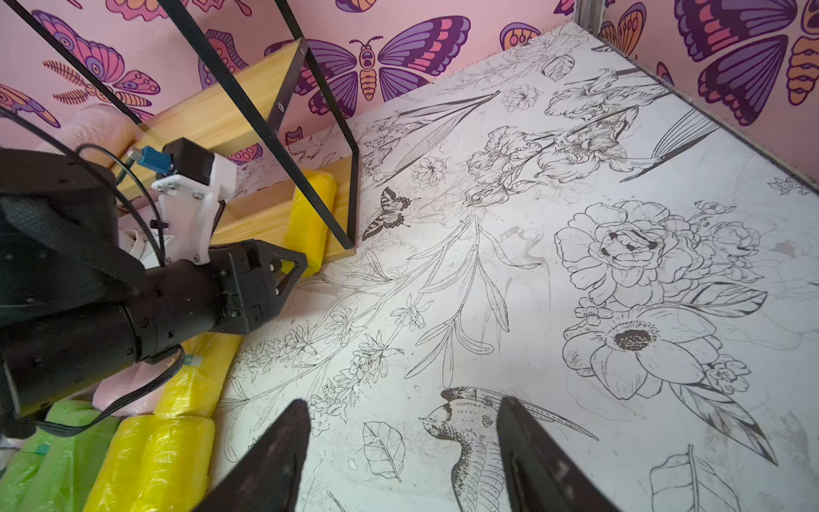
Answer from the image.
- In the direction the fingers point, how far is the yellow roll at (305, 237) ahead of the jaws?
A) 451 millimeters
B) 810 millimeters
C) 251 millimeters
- C
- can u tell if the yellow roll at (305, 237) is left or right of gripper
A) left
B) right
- A
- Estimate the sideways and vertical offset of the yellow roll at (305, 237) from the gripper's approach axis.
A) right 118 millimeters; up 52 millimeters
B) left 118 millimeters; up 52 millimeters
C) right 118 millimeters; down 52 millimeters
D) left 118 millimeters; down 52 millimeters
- D
